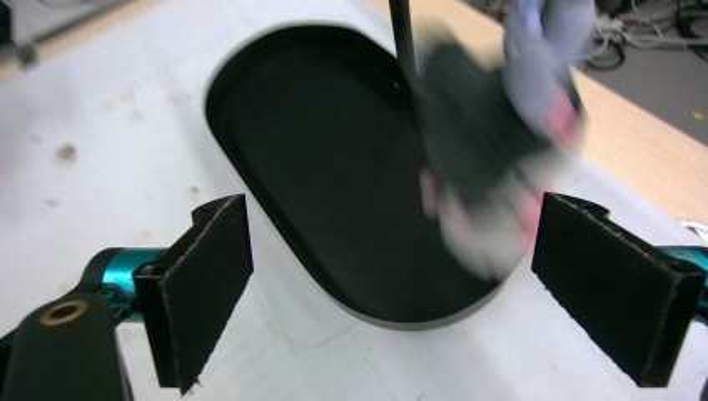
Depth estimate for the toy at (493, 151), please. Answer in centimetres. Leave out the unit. 14.9
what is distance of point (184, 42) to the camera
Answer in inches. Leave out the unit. 16.0
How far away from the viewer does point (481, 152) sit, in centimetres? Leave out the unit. 15.1
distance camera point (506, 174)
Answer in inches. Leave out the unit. 6.0
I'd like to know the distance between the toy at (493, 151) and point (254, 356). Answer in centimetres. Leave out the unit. 18.5
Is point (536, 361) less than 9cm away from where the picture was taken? no
